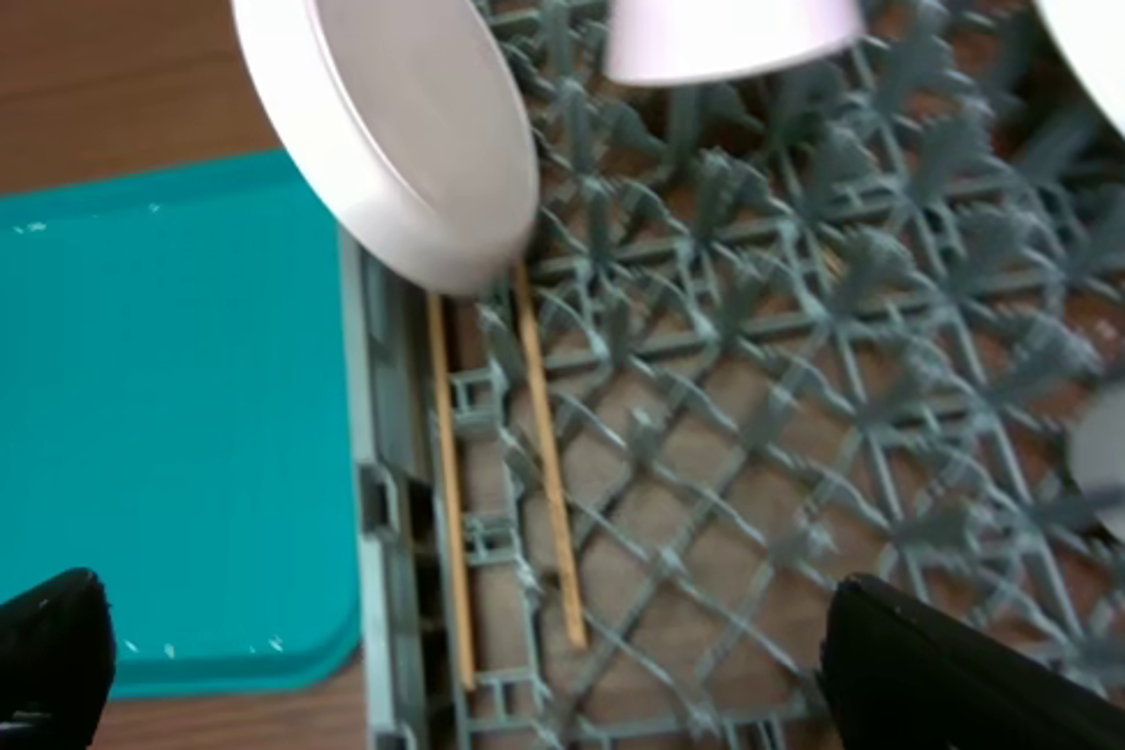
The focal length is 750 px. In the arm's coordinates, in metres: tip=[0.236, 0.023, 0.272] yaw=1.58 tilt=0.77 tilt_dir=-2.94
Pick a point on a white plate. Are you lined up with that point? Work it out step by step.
White plate: pixel (392, 96)
Going straight down, the gripper lands at: (573, 595)
Gap right in the image ≈ -0.055 m
Gap up in the image ≈ 0.181 m
Image right, in the arm's axes = (cos(yaw), sin(yaw)) = (cos(1.58), sin(1.58)) = (-0.009, 1.000)
Image up, in the arm's axes = (-sin(yaw), cos(yaw)) = (-1.000, -0.009)
Move = gap right × image right + gap up × image up = -0.055 × (-0.009, 1.000) + 0.181 × (-1.000, -0.009) = (-0.181, -0.057) m
Target = tip + move = (0.236, 0.023) + (-0.181, -0.057) = (0.055, -0.034) m
Length of the move = √((-0.181)² + (-0.057)²) = 0.190 m
Lined up (within 0.02 m)? 0.190 ≥ 0.02, so no
